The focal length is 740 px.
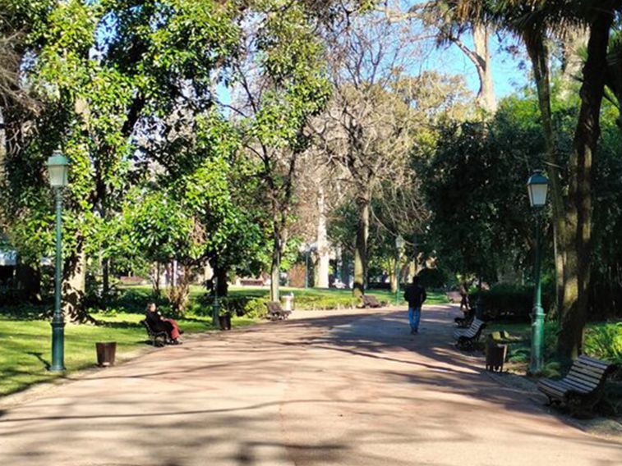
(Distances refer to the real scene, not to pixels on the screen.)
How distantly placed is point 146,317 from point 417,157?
14404mm

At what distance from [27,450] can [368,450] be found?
364cm

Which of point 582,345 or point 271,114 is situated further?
point 271,114

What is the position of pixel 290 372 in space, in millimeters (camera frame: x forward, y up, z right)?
(14320, -2734, -402)

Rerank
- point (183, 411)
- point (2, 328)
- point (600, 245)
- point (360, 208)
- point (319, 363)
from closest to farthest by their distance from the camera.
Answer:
1. point (183, 411)
2. point (319, 363)
3. point (2, 328)
4. point (600, 245)
5. point (360, 208)

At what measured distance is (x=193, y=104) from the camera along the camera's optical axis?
2590cm

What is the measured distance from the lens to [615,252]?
91.0ft

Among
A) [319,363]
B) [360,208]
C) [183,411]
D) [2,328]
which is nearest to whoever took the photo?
[183,411]

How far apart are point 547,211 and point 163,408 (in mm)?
21656

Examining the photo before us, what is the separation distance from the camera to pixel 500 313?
32.9 metres

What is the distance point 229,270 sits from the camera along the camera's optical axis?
115 ft

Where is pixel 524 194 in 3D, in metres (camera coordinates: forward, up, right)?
(27.64, 1.45, 7.94)

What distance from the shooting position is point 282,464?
24.0 feet

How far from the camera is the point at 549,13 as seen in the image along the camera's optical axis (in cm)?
1511

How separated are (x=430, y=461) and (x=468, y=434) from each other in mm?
1604

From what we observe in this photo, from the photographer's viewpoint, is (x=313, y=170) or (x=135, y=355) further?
(x=313, y=170)

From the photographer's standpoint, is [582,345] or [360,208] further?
[360,208]

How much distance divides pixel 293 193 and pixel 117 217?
1944 cm

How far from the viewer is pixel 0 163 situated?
87.3ft

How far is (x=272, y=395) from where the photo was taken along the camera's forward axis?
1161 cm

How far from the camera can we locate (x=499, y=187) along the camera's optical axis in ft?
89.8

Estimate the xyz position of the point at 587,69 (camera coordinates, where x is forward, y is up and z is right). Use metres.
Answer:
(15.77, 3.46, 5.83)

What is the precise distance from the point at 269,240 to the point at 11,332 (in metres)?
14.6
